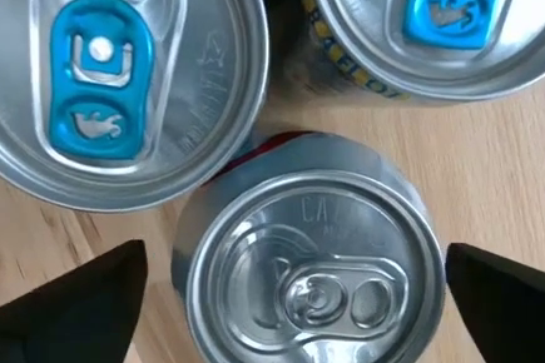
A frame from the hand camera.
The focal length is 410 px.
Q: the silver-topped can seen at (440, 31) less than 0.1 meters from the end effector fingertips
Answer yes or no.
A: Yes.
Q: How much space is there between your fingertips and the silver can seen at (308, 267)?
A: 2.7 centimeters.
